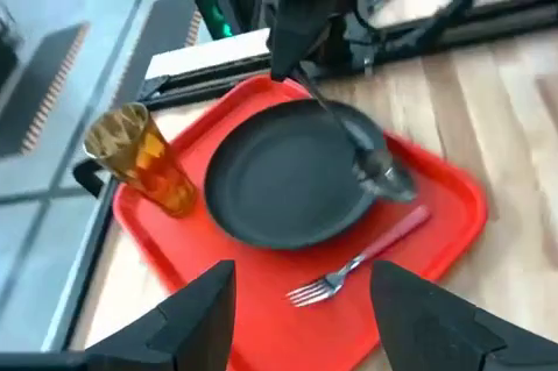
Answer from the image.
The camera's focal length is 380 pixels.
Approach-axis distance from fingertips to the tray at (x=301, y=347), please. approximately 24 centimetres
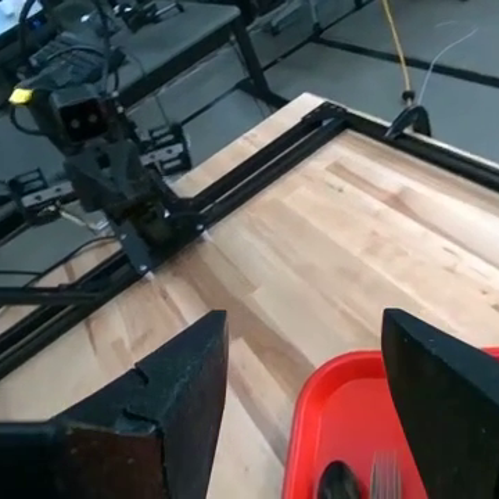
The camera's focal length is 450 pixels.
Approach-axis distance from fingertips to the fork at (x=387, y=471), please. approximately 21 centimetres
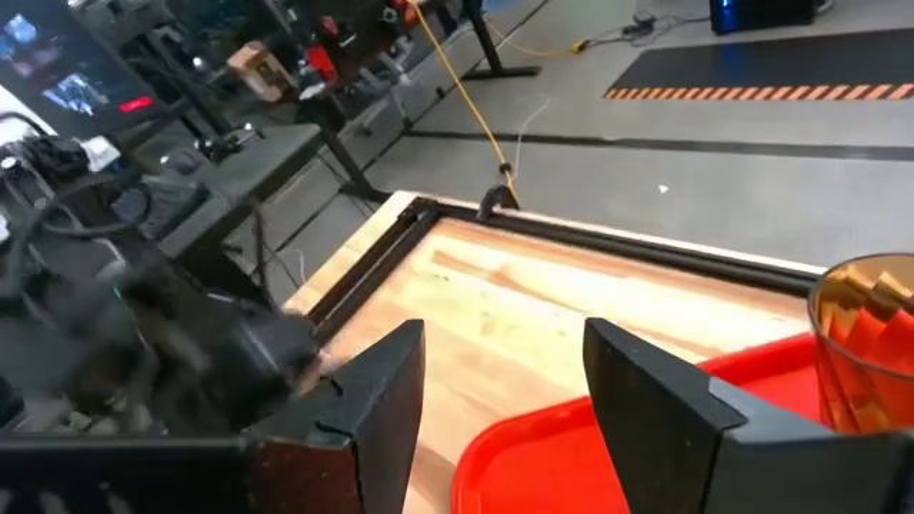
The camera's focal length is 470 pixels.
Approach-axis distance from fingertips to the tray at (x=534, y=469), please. approximately 25 centimetres
